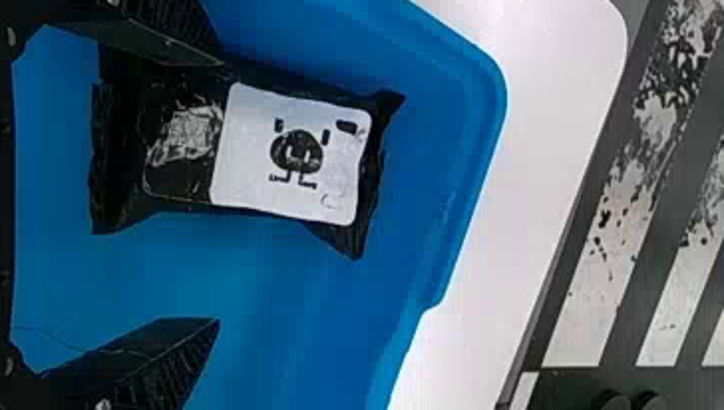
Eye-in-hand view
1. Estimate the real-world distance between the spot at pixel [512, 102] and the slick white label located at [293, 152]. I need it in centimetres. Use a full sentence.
As the crow flies, the spot at pixel [512, 102] to the slick white label located at [293, 152] is 18.0 centimetres.
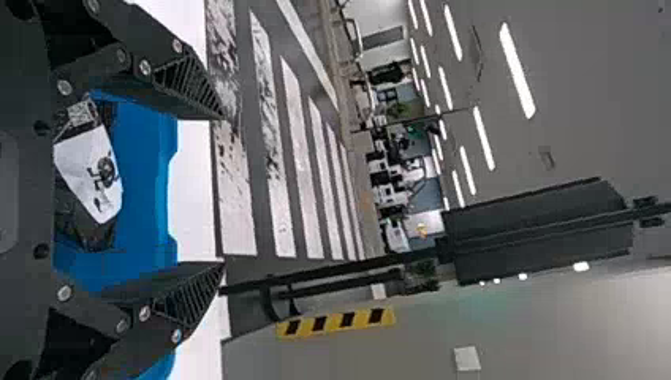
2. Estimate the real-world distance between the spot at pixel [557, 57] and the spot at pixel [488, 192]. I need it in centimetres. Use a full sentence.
As the crow flies, the spot at pixel [557, 57] to the spot at pixel [488, 192] is 389.8 centimetres.
